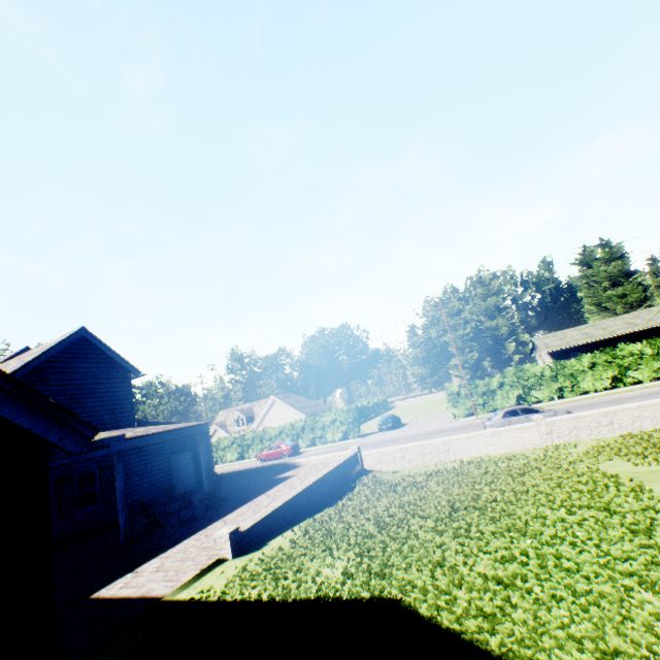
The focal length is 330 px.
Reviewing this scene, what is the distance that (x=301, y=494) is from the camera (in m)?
11.8

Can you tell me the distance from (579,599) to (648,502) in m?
3.64

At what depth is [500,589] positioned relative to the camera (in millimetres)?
4719

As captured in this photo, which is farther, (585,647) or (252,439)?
(252,439)

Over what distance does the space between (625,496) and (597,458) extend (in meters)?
5.91

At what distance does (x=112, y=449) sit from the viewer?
1130 centimetres

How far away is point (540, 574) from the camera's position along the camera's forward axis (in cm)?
484

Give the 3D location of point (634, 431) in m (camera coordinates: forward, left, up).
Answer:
(14.99, -13.84, -4.61)

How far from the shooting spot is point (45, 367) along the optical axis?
14625 mm

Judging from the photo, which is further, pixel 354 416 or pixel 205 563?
pixel 354 416

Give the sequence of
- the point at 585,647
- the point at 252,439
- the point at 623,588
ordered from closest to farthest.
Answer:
the point at 585,647, the point at 623,588, the point at 252,439

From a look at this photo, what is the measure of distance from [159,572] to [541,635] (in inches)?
324

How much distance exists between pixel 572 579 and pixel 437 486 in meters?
7.53

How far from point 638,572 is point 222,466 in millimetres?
42298

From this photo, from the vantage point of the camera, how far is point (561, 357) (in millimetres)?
41812

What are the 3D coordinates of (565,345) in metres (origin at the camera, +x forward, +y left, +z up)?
(40.84, -29.16, -1.98)

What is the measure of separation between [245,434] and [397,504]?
3702cm

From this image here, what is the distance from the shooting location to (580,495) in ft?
24.1

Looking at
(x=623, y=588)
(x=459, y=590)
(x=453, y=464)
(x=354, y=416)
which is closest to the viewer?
(x=623, y=588)

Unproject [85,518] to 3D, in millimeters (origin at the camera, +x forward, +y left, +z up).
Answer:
(14281, 10599, -8145)

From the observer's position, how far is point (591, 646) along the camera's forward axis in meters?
3.42

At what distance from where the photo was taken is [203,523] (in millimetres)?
11539
